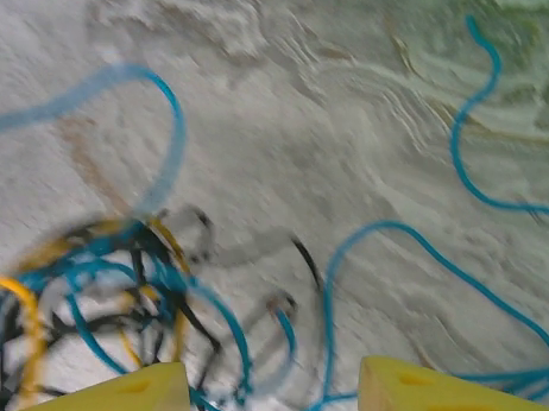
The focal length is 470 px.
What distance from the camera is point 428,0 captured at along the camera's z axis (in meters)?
0.16

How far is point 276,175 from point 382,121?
42mm

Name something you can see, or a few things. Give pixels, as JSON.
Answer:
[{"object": "cables", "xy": [142, 277]}]

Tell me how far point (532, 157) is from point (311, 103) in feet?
0.25

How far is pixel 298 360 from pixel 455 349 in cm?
5.1

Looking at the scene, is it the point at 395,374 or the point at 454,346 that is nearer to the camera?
the point at 395,374

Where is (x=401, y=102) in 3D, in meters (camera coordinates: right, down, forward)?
(0.043, -0.035, 0.159)

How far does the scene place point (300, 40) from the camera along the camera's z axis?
0.584 feet

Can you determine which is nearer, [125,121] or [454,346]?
[454,346]

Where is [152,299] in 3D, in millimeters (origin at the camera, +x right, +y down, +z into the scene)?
(-49, 38, 185)

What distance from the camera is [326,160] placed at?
0.17 meters

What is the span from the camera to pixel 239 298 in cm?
17.1

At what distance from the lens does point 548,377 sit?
0.13m

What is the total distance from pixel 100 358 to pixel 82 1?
17.1 centimetres

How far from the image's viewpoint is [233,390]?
16.6 cm

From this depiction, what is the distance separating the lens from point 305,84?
174 millimetres

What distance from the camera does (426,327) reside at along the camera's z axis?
0.14 metres
